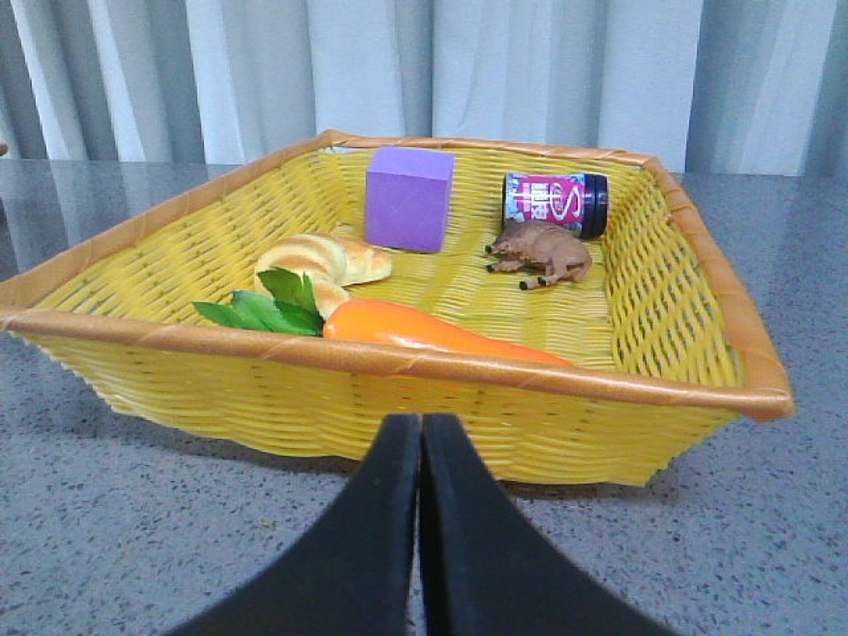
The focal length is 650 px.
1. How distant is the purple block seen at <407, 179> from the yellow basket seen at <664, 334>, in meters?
Just about 0.22 m.
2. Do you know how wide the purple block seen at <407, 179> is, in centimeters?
Looks like 6 cm.
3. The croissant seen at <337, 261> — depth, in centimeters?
40 cm, roughly.
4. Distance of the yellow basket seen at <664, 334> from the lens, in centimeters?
I'd say 30 cm.
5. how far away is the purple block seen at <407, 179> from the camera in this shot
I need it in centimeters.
Maybe 46 cm.
